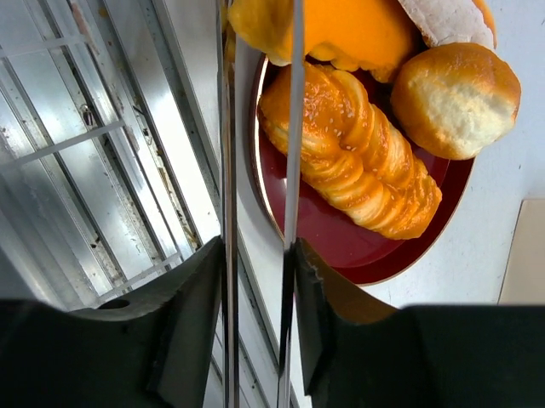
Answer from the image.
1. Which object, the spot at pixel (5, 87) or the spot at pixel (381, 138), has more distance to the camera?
My answer is the spot at pixel (381, 138).
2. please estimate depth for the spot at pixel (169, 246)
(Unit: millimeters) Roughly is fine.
Maybe 245 mm.
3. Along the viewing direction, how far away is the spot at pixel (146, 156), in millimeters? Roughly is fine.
Roughly 223 mm.
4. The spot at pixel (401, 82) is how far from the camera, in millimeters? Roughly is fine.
About 276 mm from the camera.
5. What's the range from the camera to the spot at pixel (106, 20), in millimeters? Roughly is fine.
Approximately 197 mm.
